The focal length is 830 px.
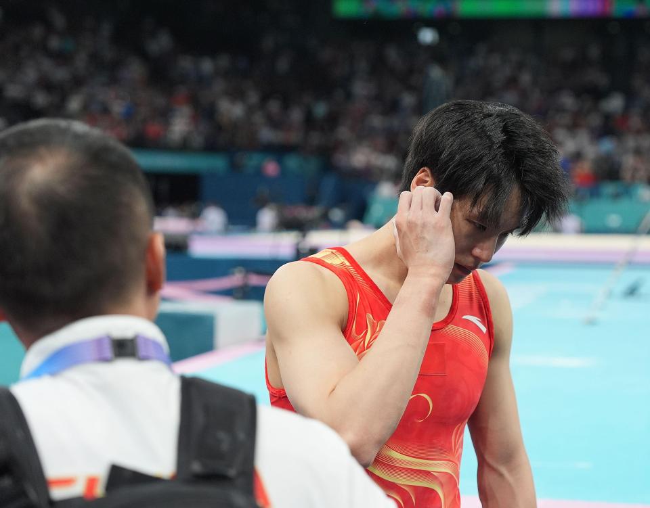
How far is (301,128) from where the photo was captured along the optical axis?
24438 mm

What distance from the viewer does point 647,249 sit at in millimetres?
14633

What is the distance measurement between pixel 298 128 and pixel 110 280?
23.7 m

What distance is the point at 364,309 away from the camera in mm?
1700

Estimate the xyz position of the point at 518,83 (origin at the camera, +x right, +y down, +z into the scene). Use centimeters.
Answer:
(611, -537, 2627)

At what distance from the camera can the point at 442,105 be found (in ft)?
5.90

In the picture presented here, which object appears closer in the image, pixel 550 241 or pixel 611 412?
pixel 611 412

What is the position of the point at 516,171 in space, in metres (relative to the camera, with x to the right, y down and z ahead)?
(0.39, -0.17, 1.68)

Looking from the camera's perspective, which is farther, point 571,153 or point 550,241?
point 571,153

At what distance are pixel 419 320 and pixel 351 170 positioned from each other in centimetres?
2020

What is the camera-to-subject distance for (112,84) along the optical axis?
2441cm

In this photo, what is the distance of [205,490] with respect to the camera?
763mm

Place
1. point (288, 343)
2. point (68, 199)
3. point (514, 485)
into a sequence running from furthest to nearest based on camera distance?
point (514, 485), point (288, 343), point (68, 199)

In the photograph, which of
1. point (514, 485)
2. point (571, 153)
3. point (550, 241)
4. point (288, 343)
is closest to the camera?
point (288, 343)

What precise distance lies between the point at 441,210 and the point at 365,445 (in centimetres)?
49

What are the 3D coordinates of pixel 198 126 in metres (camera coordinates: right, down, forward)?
(-3.54, -3.56, 23.36)

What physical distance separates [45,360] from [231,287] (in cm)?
910

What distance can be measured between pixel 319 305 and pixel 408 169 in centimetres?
40

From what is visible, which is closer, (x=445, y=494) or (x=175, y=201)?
(x=445, y=494)

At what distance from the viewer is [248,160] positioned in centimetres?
2192

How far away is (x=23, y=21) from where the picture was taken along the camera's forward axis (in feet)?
81.6

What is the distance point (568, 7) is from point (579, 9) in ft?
1.24

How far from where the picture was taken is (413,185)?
175 centimetres
